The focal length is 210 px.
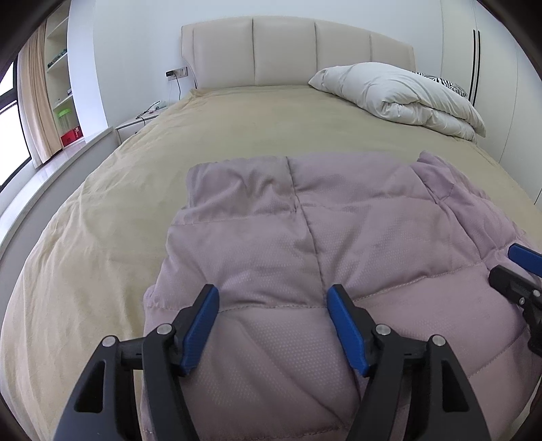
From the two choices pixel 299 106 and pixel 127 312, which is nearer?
pixel 127 312

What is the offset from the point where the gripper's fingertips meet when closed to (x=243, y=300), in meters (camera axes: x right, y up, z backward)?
(-0.017, -0.004, 0.010)

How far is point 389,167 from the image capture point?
0.18 m

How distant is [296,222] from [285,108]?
0.64m

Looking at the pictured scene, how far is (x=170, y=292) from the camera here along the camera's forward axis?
0.399 feet

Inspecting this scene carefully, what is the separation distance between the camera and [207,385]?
0.07 meters

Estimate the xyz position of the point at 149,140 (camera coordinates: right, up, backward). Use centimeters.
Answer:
(-32.6, 25.3, -44.7)

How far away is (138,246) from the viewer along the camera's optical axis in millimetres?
186

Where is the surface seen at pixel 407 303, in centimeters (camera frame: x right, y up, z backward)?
(8.6, -4.3, -10.5)

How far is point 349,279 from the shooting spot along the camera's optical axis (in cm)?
12.3

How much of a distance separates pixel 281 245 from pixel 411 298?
96 millimetres

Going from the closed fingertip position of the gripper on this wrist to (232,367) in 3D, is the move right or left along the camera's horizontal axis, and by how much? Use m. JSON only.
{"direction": "left", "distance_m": 0.019}

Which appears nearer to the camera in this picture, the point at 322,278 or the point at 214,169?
the point at 322,278

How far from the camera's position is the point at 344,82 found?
74.5 cm

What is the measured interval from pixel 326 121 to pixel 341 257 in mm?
503

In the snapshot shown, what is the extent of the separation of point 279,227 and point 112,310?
16.0 cm

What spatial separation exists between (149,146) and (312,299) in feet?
1.65

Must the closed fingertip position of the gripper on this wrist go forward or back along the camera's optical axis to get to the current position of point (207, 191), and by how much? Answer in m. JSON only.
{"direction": "forward", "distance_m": 0.042}

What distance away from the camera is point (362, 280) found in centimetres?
12.0

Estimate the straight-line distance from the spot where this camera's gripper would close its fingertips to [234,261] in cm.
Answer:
3.0

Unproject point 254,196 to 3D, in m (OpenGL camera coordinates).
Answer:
(-0.015, 0.034, -0.176)

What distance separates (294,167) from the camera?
19.4 cm

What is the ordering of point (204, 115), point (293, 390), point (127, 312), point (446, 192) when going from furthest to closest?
point (204, 115) → point (446, 192) → point (127, 312) → point (293, 390)

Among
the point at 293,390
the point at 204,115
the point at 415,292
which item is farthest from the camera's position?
the point at 204,115

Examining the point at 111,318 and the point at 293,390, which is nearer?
the point at 293,390

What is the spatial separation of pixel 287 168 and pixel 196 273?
127 millimetres

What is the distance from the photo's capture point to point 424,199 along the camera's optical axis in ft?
0.52
